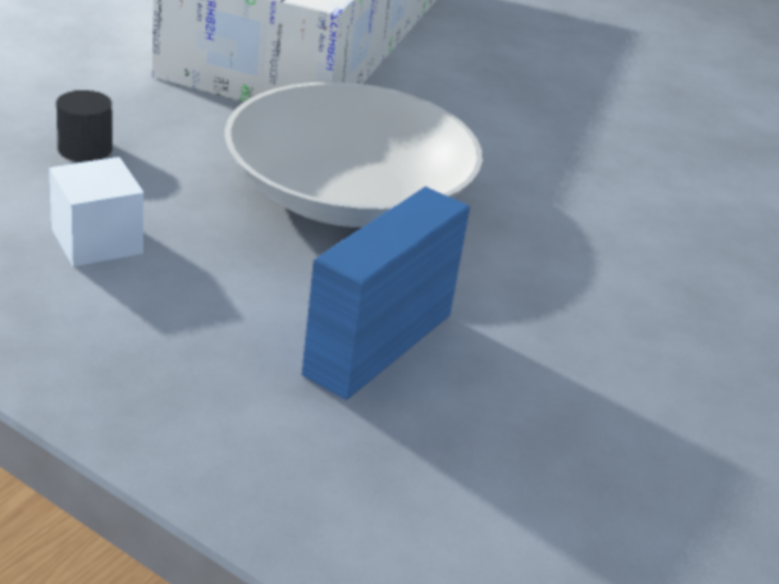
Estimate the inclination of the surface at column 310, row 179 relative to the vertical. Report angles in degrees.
90
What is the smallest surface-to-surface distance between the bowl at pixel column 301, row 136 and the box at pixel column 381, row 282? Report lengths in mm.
26
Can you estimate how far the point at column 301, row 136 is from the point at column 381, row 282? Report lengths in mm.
195
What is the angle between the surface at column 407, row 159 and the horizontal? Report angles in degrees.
32
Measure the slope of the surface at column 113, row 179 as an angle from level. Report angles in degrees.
0
